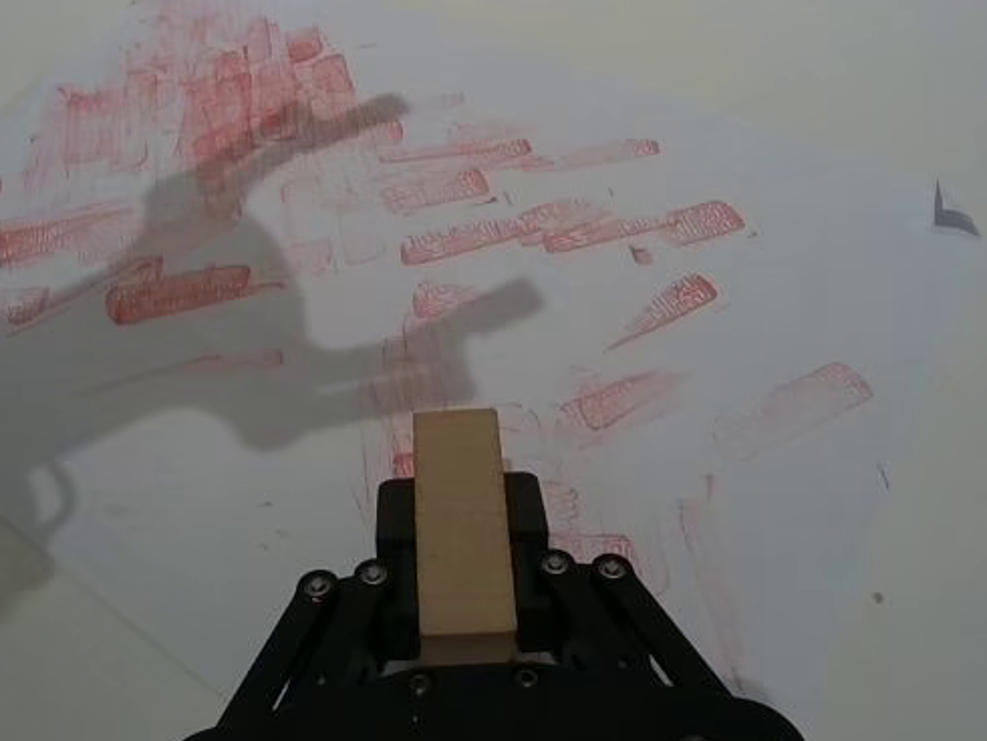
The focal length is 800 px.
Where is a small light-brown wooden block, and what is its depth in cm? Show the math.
Location: (462, 510)
Endpoints: (417, 539), (507, 534)
Size in the image = sqrt((507 - 417)^2 + (539 - 534)^2) = 90 px
True size: about 1.7 cm
Distance from the camera = focal length * true size / size in the image = 800 * 1.7 / 90 = 15.1 cm
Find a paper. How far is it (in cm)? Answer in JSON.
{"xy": [295, 218], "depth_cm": 24.0}
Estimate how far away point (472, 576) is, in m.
0.140
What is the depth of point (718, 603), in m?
0.173
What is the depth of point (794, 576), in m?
0.175
